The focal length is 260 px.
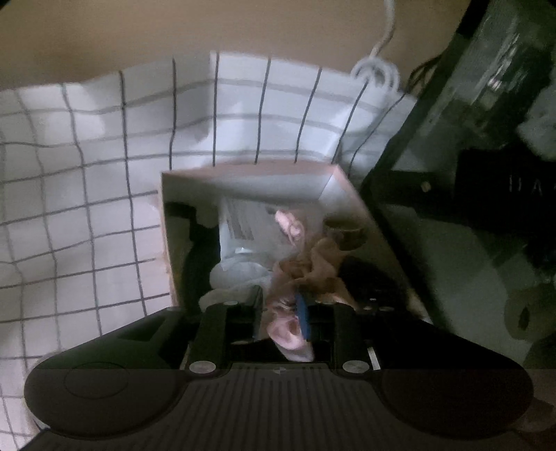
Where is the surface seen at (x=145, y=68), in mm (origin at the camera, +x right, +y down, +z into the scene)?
(-106, -126, 156)

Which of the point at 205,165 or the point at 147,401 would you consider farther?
the point at 205,165

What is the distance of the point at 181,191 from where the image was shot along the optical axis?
0.775ft

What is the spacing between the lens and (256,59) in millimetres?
208

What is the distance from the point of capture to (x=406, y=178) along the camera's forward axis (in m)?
0.28

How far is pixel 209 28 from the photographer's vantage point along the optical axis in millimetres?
169

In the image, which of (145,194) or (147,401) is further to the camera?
(145,194)

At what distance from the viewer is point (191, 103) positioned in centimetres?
21.4

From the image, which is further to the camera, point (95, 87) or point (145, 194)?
point (145, 194)

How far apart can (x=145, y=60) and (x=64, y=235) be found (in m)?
0.18

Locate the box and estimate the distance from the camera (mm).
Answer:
(250, 180), 267 mm

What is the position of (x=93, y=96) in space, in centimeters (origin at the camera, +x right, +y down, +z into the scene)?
(-14.4, -10.3, 14.4)

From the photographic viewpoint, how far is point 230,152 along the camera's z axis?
272mm

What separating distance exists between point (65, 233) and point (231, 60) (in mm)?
231

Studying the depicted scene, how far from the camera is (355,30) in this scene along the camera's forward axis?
8.02 inches

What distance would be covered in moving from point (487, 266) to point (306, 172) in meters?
0.23

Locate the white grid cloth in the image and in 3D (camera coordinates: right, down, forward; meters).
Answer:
(104,194), at (-0.173, -0.036, 0.214)

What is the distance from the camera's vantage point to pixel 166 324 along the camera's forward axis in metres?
0.08

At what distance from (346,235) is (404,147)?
13.2 cm
